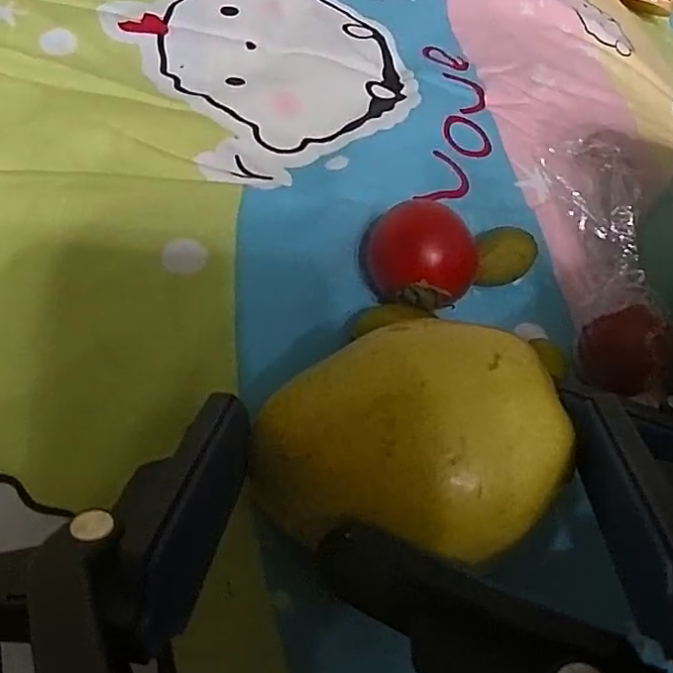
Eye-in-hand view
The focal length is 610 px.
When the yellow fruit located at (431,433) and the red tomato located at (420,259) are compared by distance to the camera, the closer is the yellow fruit.
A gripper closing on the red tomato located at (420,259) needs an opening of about 3.2 centimeters.
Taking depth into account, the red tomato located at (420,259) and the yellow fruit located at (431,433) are 6.9 centimeters apart.
